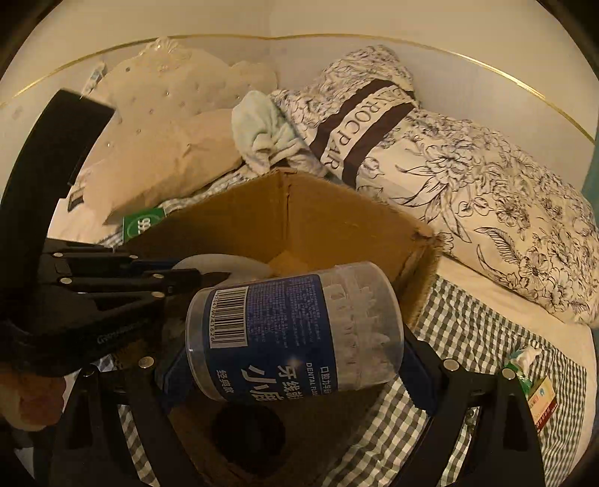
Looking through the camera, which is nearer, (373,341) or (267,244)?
(373,341)

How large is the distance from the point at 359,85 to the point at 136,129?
3.407ft

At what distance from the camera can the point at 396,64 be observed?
1.952 ft

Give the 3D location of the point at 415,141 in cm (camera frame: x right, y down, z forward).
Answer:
(23.4, -22.2, 38.6)

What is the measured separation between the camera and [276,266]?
1.185 feet

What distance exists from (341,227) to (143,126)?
1159 mm

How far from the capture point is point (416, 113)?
426 mm

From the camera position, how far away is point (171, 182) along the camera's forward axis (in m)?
0.429

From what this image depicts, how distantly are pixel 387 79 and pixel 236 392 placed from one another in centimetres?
72.5

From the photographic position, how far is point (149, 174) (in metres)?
0.401

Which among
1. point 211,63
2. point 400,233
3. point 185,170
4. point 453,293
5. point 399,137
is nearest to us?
point 400,233

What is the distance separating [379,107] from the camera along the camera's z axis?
406 millimetres

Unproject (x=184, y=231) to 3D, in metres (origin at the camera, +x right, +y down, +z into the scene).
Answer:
(-0.121, -0.022, 0.223)

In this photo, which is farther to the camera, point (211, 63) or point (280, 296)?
point (211, 63)

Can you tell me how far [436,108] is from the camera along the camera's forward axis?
80.6 cm

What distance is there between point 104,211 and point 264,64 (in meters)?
1.497

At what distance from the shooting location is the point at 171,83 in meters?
0.823

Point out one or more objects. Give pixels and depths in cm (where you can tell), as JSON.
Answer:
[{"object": "checked cloth", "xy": [468, 330], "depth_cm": 28.2}, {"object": "tissue pack", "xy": [525, 361]}, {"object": "clear dental floss jar", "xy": [295, 333]}]
